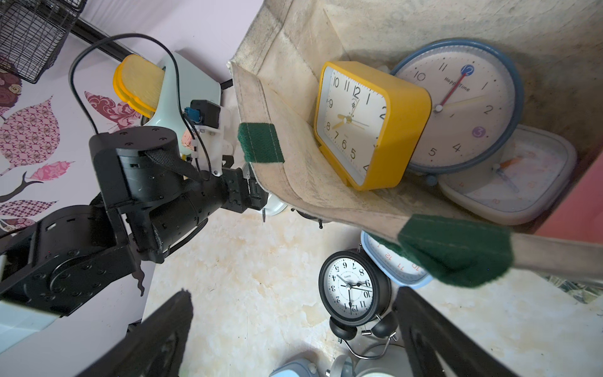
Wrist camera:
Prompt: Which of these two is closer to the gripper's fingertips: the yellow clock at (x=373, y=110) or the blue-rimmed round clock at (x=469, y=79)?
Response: The yellow clock.

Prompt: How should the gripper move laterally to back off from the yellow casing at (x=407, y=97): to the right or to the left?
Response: Left.

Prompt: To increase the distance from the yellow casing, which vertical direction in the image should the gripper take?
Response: Down.

